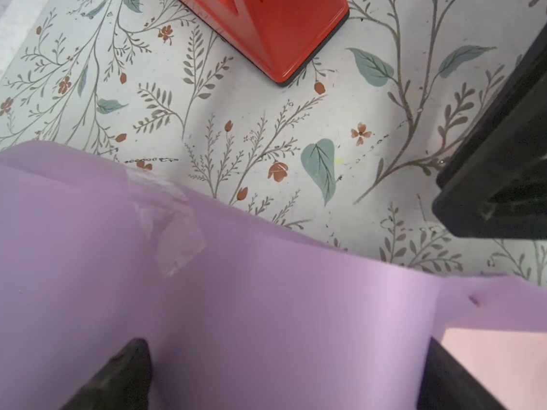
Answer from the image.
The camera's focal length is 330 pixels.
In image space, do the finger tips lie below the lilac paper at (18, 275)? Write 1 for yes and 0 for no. 1
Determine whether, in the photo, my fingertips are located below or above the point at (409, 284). below
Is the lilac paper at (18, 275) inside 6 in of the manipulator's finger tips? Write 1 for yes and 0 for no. 1
